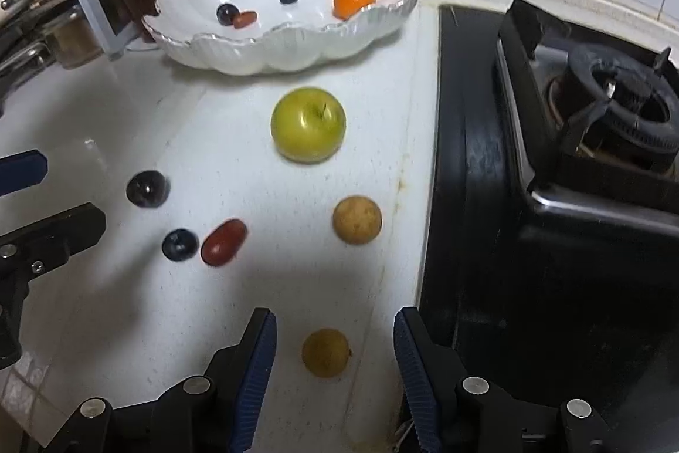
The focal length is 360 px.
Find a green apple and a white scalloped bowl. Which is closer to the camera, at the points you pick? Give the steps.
Green apple: at (308, 124), depth: about 21.0 cm
White scalloped bowl: at (283, 56), depth: about 25.3 cm
Comparison: 21.0 < 25.3
Answer: green apple
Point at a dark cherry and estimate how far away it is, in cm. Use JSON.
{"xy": [147, 188], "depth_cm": 22.1}
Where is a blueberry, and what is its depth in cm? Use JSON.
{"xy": [179, 244], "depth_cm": 20.1}
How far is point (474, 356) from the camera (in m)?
0.155
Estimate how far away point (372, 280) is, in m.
0.191
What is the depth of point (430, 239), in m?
0.195
